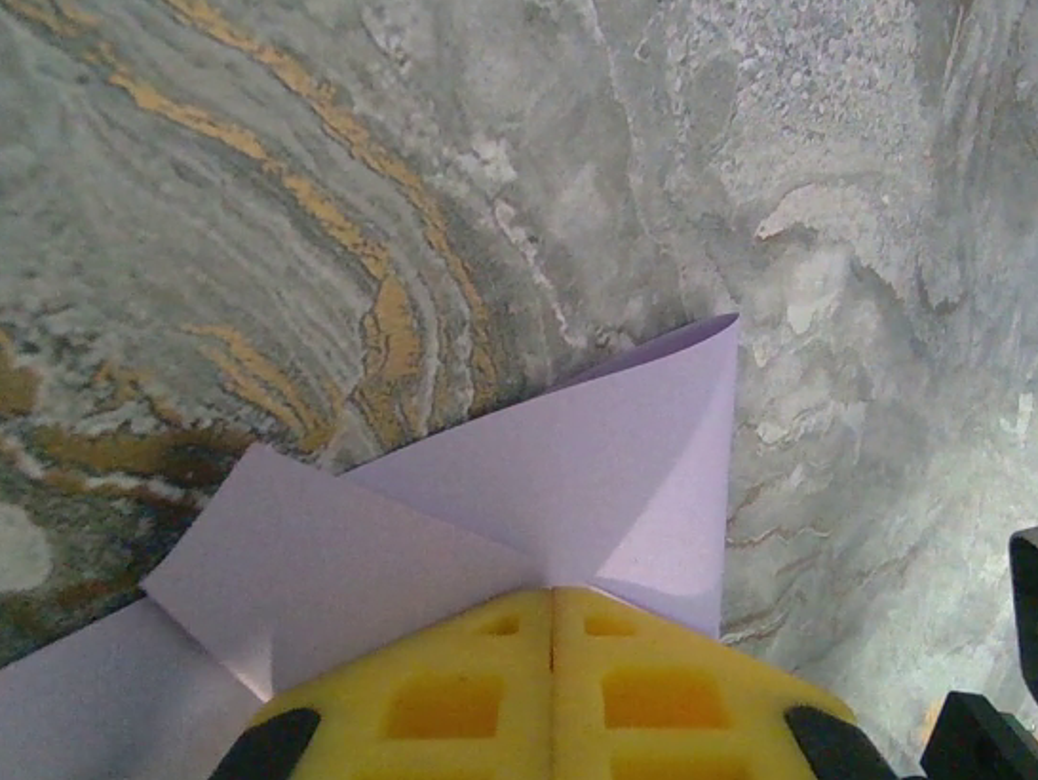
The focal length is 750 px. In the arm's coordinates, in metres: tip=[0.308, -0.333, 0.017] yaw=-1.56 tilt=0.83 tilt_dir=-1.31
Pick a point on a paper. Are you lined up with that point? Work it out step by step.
Paper: at (595, 482)
Spot straight below the gripper: (530, 622)
Gap right in the picture ~ 0.007 m
Gap up in the picture ~ 0.018 m
Picture right, in the arm's axes = (cos(yaw), sin(yaw)) = (cos(-1.56), sin(-1.56)) = (0.011, -1.000)
Picture up, in the arm's axes = (-sin(yaw), cos(yaw)) = (1.000, 0.011)
Move = gap right * picture right + gap up * picture up = 0.007 * (0.011, -1.000) + 0.018 * (1.000, 0.011) = (0.018, -0.007) m
Target = tip + move = (0.308, -0.333) + (0.018, -0.007) = (0.326, -0.340) m
Distance to move = sqrt(0.018**2 + (-0.007)**2) = 0.019 m
Lined up (within 0.02 m)? 0.019 < 0.02, so yes
